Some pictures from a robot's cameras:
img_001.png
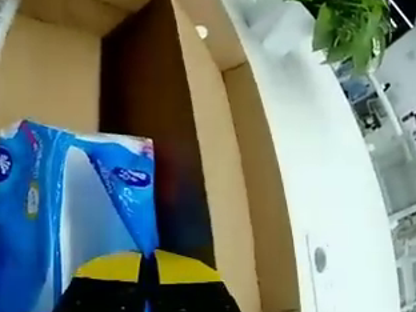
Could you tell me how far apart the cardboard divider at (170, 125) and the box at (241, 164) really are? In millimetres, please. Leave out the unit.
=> 148
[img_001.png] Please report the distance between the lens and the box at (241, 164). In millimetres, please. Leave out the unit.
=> 307
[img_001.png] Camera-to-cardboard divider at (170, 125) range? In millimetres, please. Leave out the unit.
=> 176
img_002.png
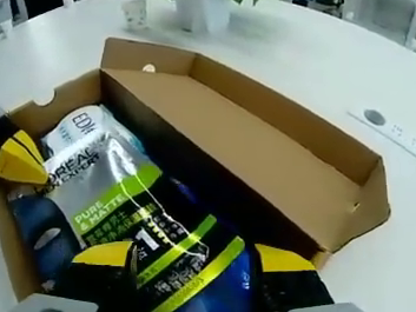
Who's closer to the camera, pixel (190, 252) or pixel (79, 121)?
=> pixel (190, 252)
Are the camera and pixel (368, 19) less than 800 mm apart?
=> No.
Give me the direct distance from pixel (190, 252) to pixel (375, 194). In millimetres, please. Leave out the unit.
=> 133
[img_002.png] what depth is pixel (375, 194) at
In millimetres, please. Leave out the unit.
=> 149
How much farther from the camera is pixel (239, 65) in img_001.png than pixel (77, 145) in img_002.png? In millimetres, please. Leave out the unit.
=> 141
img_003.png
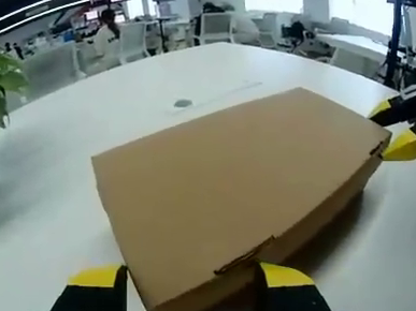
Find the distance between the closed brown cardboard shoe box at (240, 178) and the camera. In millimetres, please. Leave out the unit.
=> 165
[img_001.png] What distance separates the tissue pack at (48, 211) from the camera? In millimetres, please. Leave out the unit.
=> 106
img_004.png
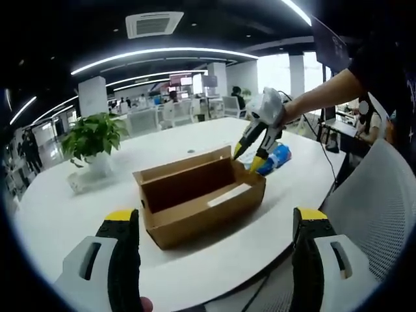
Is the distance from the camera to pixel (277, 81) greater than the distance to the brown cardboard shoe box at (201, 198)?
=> Yes.
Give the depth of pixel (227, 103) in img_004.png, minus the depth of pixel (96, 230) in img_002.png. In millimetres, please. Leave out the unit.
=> 3199
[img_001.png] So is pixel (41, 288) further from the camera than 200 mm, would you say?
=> No.
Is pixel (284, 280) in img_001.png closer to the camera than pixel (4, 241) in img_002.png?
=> No.
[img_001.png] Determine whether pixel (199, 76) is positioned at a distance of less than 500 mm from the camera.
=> Yes.
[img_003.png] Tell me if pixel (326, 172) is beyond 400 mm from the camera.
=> No.
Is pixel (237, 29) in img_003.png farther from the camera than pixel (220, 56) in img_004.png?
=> No.
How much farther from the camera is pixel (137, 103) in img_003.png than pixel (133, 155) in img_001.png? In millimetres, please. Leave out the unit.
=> 367
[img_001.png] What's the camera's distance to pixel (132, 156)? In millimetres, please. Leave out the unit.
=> 153
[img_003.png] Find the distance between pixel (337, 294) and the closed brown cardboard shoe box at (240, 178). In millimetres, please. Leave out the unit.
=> 155
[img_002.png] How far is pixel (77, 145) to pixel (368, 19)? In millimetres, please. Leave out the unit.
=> 1879
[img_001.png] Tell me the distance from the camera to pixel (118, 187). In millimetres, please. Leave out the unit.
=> 133
